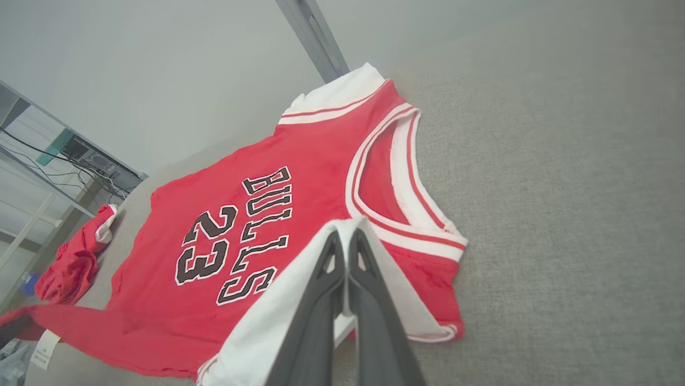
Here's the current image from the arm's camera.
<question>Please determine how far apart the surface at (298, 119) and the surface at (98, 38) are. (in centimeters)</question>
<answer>71.4</answer>
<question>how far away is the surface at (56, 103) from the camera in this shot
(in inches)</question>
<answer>33.2</answer>
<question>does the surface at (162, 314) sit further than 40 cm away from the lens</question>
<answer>no</answer>
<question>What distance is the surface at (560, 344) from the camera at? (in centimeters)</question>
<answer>12.0</answer>
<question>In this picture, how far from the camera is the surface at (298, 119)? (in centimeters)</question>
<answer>34.0</answer>
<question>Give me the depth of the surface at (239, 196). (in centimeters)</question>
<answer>31.7</answer>
